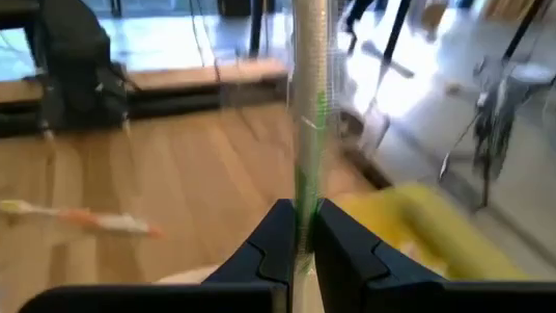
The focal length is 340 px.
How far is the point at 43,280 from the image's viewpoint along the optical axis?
32.4 cm

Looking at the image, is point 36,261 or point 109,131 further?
point 109,131

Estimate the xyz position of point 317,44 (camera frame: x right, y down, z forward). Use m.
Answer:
(0.011, -0.030, 0.089)

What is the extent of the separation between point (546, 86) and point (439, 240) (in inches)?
134.61

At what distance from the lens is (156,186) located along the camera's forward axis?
43.9 centimetres

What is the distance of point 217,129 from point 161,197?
167 mm

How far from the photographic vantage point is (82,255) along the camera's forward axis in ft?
1.146

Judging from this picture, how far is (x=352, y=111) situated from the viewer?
556 millimetres

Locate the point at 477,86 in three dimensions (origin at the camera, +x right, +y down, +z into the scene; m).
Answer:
(1.723, -0.601, 2.895)

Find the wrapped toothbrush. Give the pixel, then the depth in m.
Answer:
(299,215), 0.095 m

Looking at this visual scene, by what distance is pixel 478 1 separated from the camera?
4269mm

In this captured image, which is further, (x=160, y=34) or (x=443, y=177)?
(x=160, y=34)

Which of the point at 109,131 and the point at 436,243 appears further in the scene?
the point at 109,131

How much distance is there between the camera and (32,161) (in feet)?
1.463

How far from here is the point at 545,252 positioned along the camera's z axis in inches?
61.52

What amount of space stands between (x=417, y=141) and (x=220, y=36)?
1.926 meters

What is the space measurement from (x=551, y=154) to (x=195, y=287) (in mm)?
2867

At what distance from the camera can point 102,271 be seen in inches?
13.30
